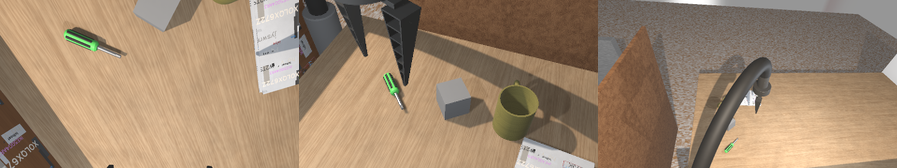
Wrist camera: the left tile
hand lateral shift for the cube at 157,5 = Left by 5 mm.
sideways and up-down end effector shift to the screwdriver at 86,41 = Left by 135 mm / up by 96 mm.
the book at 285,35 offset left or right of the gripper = Right by 232 mm.
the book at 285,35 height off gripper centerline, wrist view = Up by 108 mm.
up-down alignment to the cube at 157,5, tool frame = Up by 148 mm.
